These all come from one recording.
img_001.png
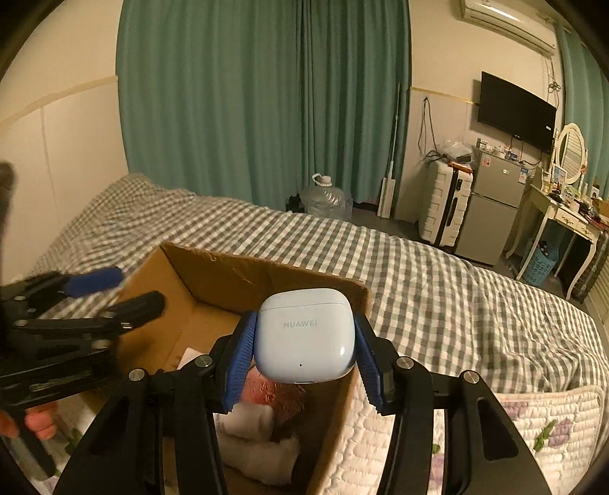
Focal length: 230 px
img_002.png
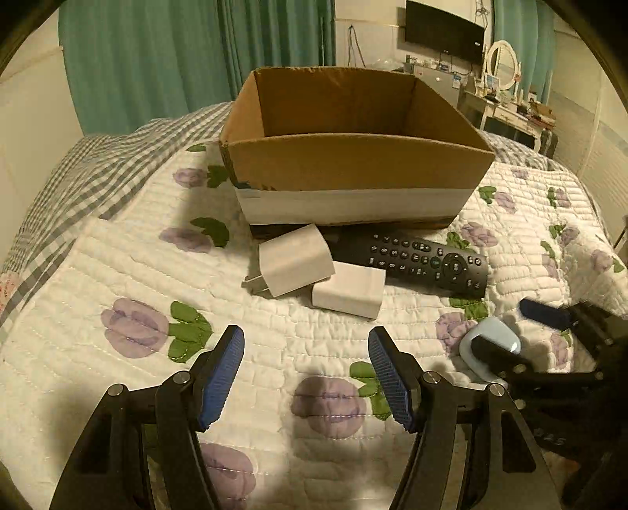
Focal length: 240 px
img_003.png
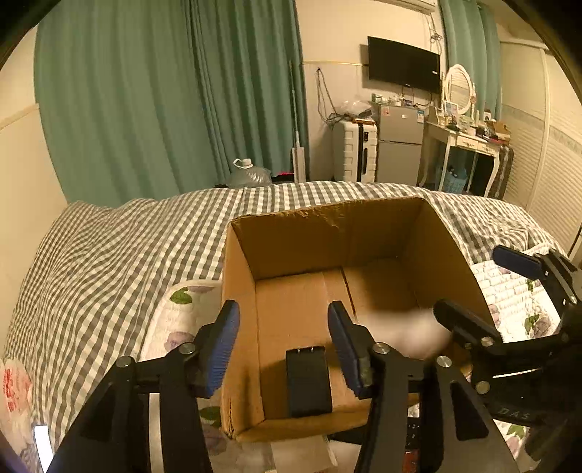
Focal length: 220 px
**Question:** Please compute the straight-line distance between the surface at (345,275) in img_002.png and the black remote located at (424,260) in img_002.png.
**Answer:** Approximately 7.4cm

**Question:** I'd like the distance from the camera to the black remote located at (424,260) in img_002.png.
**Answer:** Approximately 19.3cm

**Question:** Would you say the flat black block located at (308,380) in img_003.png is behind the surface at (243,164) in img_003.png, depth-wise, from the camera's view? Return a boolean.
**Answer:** False

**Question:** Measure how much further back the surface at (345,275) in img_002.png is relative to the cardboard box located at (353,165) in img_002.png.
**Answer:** Approximately 3.5cm

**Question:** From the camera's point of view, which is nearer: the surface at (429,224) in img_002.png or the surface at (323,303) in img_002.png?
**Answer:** The surface at (323,303) in img_002.png

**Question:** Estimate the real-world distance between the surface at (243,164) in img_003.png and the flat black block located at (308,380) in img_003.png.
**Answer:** Approximately 145.9cm

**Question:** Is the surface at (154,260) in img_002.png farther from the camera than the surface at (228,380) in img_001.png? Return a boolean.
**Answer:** True

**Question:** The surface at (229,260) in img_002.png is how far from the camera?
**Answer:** Approximately 19.6cm

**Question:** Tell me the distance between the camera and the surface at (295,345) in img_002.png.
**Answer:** Approximately 16.1cm

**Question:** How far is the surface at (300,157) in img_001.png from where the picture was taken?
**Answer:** Approximately 204.8cm

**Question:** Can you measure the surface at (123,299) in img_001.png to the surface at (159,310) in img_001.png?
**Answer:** Approximately 9.4cm

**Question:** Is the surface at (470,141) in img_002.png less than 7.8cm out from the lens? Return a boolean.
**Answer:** False

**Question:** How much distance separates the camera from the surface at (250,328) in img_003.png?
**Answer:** Approximately 21.9cm

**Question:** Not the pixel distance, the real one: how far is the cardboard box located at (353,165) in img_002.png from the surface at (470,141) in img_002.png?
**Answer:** Approximately 14.0cm

